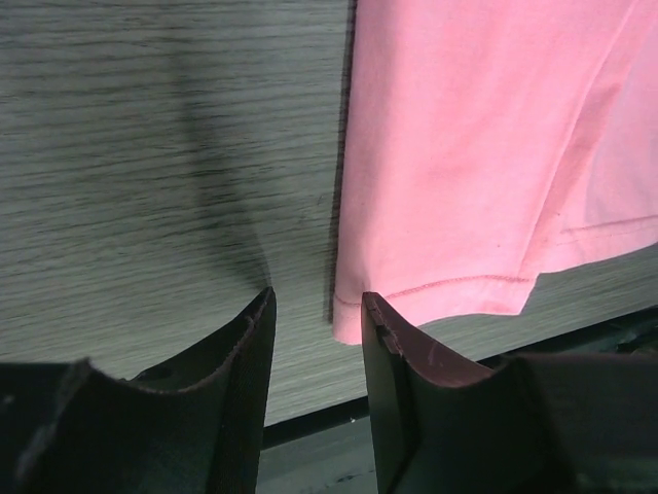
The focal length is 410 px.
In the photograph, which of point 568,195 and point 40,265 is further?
point 568,195

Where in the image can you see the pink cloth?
(473, 154)

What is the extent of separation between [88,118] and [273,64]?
1.95 inches

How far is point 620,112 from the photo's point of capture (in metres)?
0.161

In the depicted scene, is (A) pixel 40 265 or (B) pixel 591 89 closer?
(A) pixel 40 265

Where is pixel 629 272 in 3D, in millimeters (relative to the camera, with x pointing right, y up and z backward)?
(181, -14, -241)

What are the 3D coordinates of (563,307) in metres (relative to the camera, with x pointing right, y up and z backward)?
(0.139, -0.034, -0.238)

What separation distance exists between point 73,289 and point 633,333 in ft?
1.143

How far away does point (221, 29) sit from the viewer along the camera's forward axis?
0.327 ft

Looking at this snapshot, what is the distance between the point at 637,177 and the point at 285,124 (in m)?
0.171

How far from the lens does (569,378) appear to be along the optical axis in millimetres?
33

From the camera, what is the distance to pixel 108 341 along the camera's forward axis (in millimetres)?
140

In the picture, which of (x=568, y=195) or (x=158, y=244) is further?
(x=568, y=195)

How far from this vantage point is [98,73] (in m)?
0.096

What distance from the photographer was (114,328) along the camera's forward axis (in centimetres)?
13.8

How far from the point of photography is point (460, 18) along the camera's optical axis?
11.5 cm

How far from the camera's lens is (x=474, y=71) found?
5.03 inches

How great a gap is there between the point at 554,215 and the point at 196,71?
15.6cm
